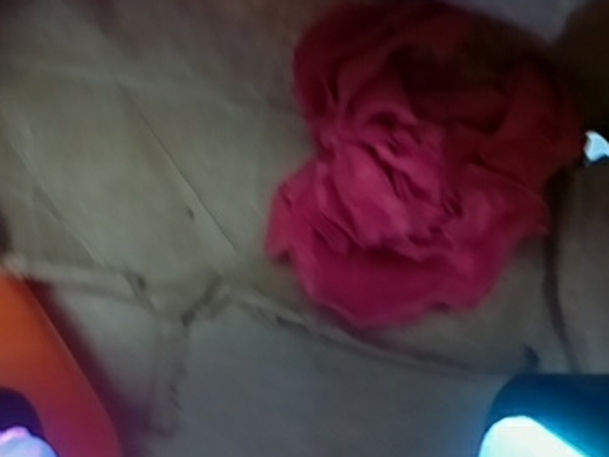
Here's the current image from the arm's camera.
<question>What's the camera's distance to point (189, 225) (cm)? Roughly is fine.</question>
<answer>12 centimetres</answer>
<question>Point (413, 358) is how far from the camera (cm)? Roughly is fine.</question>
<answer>13 centimetres</answer>
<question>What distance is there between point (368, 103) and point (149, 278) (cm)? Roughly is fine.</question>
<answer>6 centimetres</answer>
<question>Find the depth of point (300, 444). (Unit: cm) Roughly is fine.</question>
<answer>12 centimetres</answer>
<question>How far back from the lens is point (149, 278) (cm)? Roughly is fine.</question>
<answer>12 centimetres</answer>
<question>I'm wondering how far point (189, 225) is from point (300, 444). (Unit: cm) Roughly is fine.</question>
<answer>5 centimetres</answer>
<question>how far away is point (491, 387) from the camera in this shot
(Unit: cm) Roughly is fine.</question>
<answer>13 centimetres</answer>
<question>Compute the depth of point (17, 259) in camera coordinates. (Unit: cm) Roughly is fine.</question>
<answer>10 centimetres</answer>
